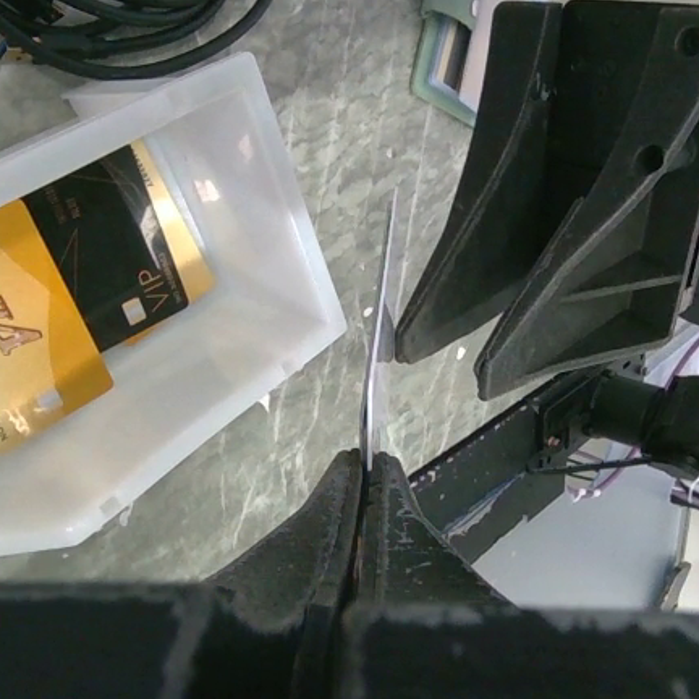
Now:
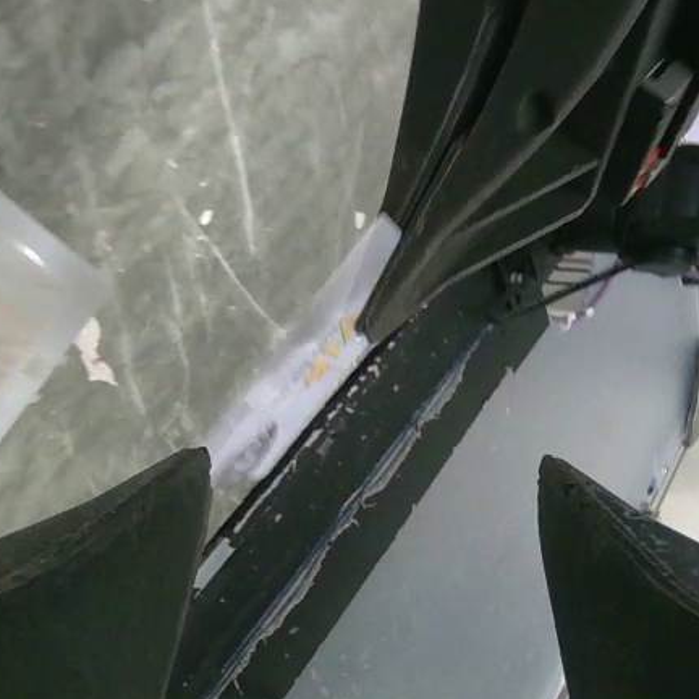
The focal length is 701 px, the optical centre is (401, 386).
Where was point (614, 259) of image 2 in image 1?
[631, 453]
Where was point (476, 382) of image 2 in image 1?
[498, 518]
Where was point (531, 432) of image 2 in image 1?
[524, 581]
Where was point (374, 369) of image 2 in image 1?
[432, 474]
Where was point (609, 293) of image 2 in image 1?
[615, 483]
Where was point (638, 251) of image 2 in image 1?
[656, 451]
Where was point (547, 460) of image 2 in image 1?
moved
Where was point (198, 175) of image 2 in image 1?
[374, 280]
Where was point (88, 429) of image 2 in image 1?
[237, 437]
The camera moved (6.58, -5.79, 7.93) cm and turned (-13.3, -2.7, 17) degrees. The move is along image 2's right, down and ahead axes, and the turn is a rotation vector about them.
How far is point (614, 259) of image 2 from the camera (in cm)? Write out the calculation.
Match in image 1: (631, 453)
Lens distortion: small
Corrected for the turn = (631, 453) rotated by (13.3, 2.7, -17) degrees = (657, 214)
Parallax in y = 214 − 259 = -45 px
Pixels from centre = 214 − 386 = -172 px
Depth = (focal length × move down − pixels from centre × move ahead) / parallax = (701 × (-5.79) − (-172) × 7.93) / (-45) = (-4058.79 − (-1363.96)) / (-45) = -2694.83 / (-45) = 59.9 cm
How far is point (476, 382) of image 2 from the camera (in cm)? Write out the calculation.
Match in image 1: (498, 518)
Lens distortion: small
Corrected for the turn = (498, 518) rotated by (13.3, 2.7, -17) degrees = (541, 318)
Parallax in x = 541 − 476 = 65 px
Pixels from centre = 541 − 401 = 140 px
Depth = (focal length × move right − pixels from centre × move ahead) / parallax = (701 × 6.58 − 140 × 7.93) / 65 = (4612.58 − 1110.2) / 65 = 3502.38 / 65 = 53.9 cm
